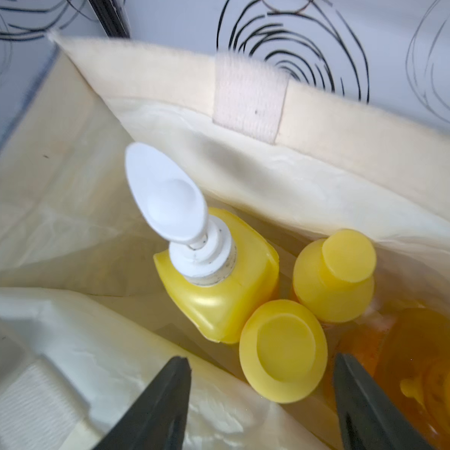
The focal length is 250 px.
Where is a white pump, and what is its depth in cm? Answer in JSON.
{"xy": [168, 196], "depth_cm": 9.9}
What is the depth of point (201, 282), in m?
0.14
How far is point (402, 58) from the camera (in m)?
0.35
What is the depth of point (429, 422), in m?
0.14
